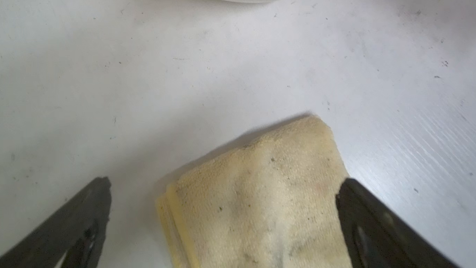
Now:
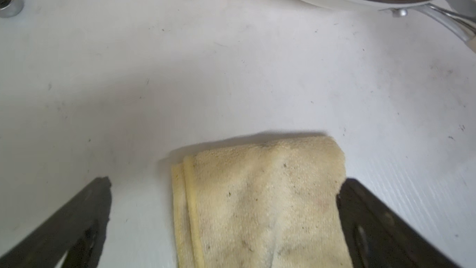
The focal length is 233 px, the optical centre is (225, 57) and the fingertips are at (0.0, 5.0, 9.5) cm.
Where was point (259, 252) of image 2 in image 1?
[263, 261]
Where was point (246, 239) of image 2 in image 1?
[248, 251]
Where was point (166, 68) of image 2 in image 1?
[130, 99]
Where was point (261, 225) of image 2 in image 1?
[260, 231]
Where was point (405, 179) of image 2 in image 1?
[402, 134]
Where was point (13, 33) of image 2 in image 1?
out of view
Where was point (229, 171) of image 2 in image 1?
[214, 185]
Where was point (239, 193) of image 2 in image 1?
[230, 205]
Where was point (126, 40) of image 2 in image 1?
[84, 84]
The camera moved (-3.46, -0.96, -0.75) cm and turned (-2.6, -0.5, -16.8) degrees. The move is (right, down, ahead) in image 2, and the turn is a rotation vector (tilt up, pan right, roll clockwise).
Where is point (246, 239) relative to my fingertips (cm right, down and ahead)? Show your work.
Same point in image 1: (248, 251)
Lens distortion: small
With the camera's turn undone = (248, 251) rotated by (2.6, 0.5, 16.8) degrees = (196, 233)
Parallax in x = 196 - 246 = -50 px
Pixels from centre = 196 - 225 = -29 px
Depth = (focal length · move right - pixels from centre · move ahead) / parallax = (233 · (-3.46) - (-29) · (-0.75)) / (-50) = (-806.18 - 21.75) / (-50) = -827.93 / (-50) = 16.6 cm
Right of the camera ≈ 1.5 cm
Down from the camera ≈ 12.2 cm
Offset = (right, down, depth) - fingertips = (1.5, 12.2, 16.6) - (0.0, 5.0, 9.5) = (1.5, 7.2, 7.1) cm
Would the fingertips close on that exact spot? no
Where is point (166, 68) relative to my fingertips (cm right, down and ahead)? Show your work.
Same point in image 1: (130, 99)
Lens distortion: small
With the camera's turn undone = (130, 99) rotated by (2.6, 0.5, 16.8) degrees = (126, 60)
Parallax in x = 126 - 166 = -40 px
Pixels from centre = 126 - 225 = -99 px
Depth = (focal length · move right - pixels from centre · move ahead) / parallax = (233 · (-3.46) - (-99) · (-0.75)) / (-40) = (-806.18 - 74.25) / (-40) = -880.43 / (-40) = 22.0 cm
Right of the camera = (x - centre x) · depth / focal length = (166 - 225) · 22.0 / 233 = -5.6 cm
Down from the camera = (y - centre y) · depth / focal length = (68 - 57) · 22.0 / 233 = 1.0 cm
Offset = (right, down, depth) - fingertips = (-5.6, 1.0, 22.0) - (0.0, 5.0, 9.5) = (-5.6, -4.0, 12.5) cm
Would the fingertips close on that exact spot? no
